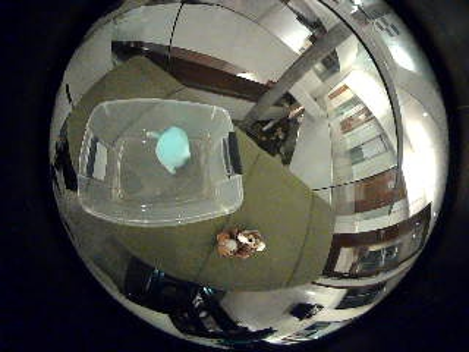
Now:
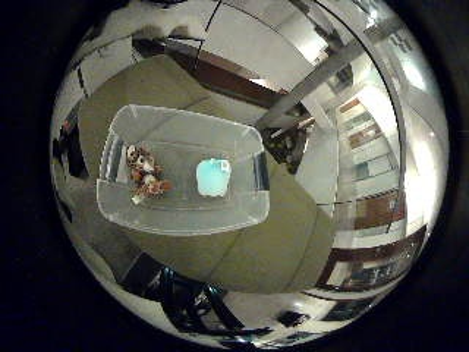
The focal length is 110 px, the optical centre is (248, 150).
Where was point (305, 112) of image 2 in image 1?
[294, 101]
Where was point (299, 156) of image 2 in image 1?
[293, 146]
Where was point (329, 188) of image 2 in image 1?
[324, 174]
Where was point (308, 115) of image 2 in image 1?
[297, 104]
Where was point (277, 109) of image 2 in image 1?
[265, 101]
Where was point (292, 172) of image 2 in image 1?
[285, 162]
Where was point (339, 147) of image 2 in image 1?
[330, 133]
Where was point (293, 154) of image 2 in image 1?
[287, 145]
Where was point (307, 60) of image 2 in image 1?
[291, 50]
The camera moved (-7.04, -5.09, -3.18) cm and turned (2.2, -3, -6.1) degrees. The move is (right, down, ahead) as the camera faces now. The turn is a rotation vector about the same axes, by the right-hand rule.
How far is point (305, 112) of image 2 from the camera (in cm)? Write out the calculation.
Match in image 1: (294, 101)
Lens distortion: too large to triangulate
Depth ≈ 504.0 cm
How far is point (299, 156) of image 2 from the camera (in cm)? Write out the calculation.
Match in image 1: (293, 146)
Lens distortion: small
Corrected for the turn = (293, 146) rotated by (-2.2, 3, 6.1) degrees = (300, 155)
Disparity in x = 300 − 299 = 1 px, too small to triangulate
Depth ≈ 478.9 cm
